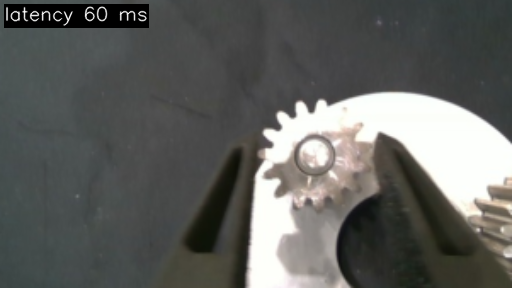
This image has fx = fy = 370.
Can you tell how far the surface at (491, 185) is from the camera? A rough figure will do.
0.15 m.
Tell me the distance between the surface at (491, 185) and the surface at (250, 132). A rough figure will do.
0.11 m.
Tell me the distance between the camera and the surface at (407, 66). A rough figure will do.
0.17 m.
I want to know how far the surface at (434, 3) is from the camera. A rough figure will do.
0.17 m.
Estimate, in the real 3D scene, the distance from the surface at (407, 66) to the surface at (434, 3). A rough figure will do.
0.03 m.
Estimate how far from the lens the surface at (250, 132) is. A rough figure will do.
0.17 m.
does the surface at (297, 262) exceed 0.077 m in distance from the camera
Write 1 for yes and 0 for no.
1
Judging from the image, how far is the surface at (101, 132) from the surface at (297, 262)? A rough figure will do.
0.11 m.
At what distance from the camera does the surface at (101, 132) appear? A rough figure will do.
0.18 m.
